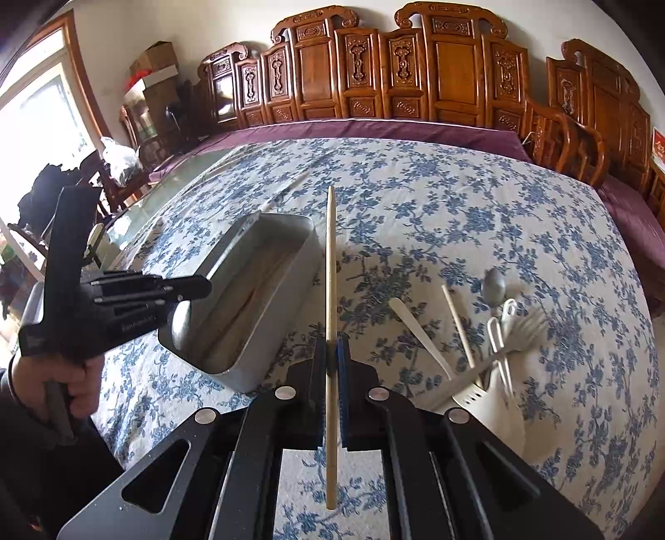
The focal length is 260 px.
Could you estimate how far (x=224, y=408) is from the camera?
0.22 meters

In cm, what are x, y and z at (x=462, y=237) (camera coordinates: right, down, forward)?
(17.5, -5.7, 30.7)

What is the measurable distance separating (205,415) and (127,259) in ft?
1.86

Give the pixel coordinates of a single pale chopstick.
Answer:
[330, 266]

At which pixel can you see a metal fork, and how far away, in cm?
(528, 328), 20.9 cm

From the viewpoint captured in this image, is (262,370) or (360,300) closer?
(262,370)

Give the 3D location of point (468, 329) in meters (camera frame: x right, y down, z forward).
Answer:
(0.138, 0.050, 0.229)

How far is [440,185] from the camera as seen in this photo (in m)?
0.39

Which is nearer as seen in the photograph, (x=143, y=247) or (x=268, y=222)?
(x=268, y=222)

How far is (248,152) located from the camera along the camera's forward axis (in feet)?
2.16

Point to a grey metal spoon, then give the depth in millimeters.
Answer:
(493, 286), 241 millimeters

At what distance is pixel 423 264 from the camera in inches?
11.42

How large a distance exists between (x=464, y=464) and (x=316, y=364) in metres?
0.07

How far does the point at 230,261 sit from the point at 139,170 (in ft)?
5.76

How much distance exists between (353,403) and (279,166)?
0.57 meters

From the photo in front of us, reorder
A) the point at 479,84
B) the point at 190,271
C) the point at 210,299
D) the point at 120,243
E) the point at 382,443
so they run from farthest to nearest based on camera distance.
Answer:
the point at 479,84 > the point at 120,243 > the point at 190,271 > the point at 210,299 > the point at 382,443

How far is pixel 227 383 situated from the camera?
7.87 inches

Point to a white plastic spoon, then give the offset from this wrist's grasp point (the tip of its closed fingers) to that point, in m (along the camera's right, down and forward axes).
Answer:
[417,332], offset (0.082, 0.013, 0.103)

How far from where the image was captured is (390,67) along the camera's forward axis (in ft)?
2.79

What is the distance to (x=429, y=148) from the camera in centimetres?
49.2

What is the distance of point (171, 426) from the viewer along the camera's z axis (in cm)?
20.7
